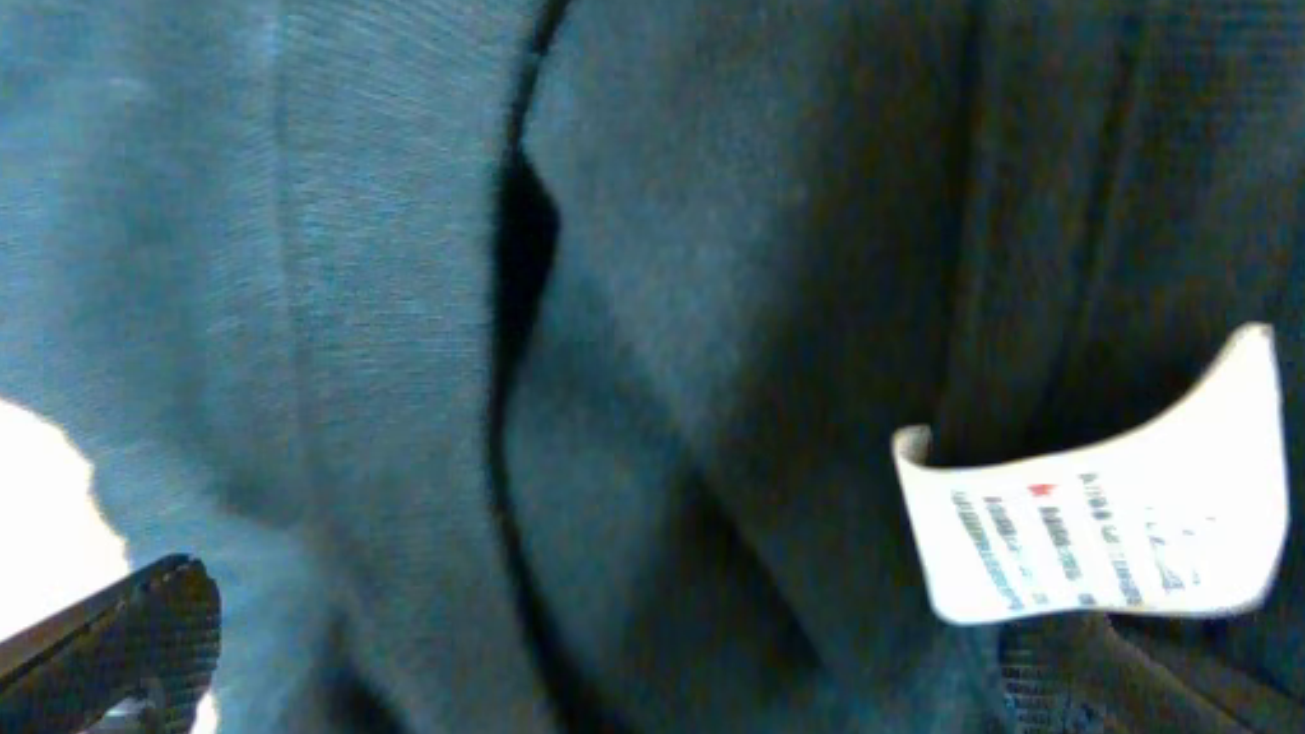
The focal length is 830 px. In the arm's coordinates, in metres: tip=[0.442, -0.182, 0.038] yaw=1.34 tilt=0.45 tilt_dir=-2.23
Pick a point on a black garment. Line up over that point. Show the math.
Black garment: pixel (946, 123)
Spot straight below the gripper: (650, 552)
Gap right in the image ≈ 0.029 m
Gap up in the image ≈ 0.055 m
Image right, in the arm's axes = (cos(yaw), sin(yaw)) = (cos(1.34), sin(1.34)) = (0.229, 0.973)
Image up, in the arm's axes = (-sin(yaw), cos(yaw)) = (-0.973, 0.229)
Move = gap right × image right + gap up × image up = 0.029 × (0.229, 0.973) + 0.055 × (-0.973, 0.229) = (-0.047, 0.041) m
New position = tip + move = (0.442, -0.182) + (-0.047, 0.041) = (0.395, -0.141) m
Length of the move = √((-0.047)² + 0.041²) = 0.062 m
Lined up already (within 0.02 m)? 0.062 ≥ 0.02, so no
